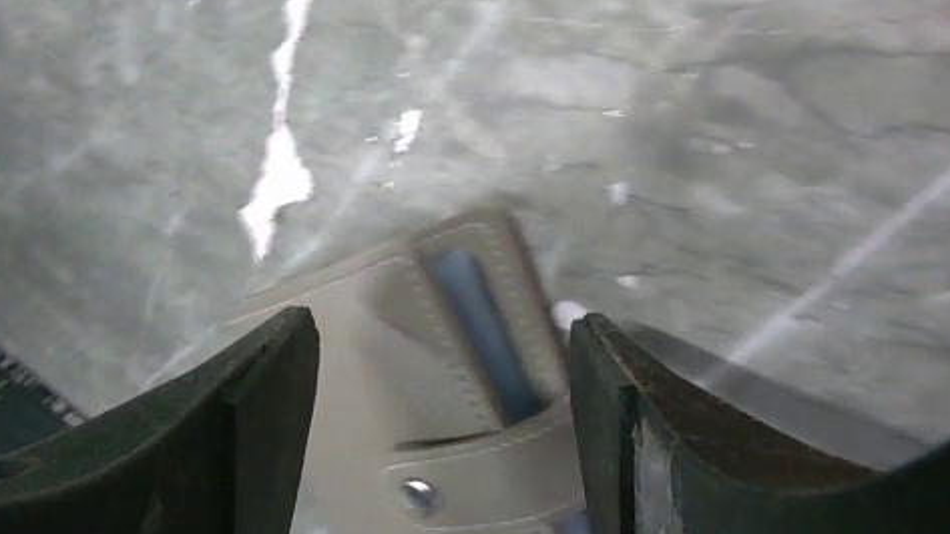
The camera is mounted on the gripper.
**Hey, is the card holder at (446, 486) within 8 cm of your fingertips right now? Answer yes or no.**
yes

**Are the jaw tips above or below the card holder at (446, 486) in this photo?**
above

